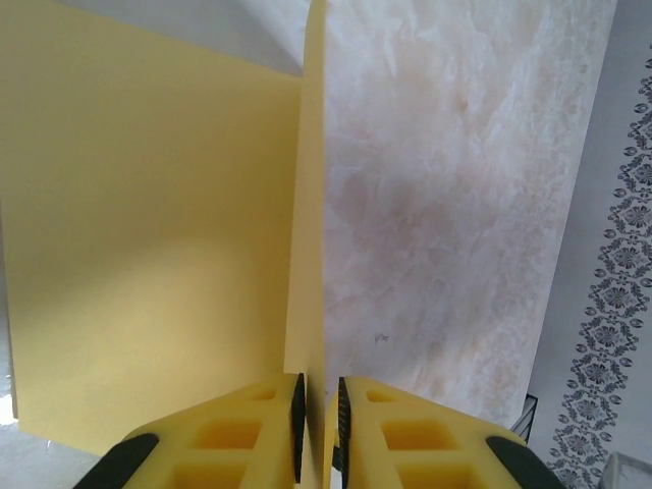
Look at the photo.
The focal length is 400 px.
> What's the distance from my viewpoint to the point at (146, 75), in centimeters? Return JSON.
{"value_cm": 11.1}
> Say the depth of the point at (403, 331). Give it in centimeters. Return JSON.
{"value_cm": 25.6}
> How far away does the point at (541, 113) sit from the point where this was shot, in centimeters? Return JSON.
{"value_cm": 37.0}
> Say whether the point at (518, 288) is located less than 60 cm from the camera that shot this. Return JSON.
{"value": true}
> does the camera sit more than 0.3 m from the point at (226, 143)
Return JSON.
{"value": false}
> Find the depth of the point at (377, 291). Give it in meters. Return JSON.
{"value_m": 0.223}
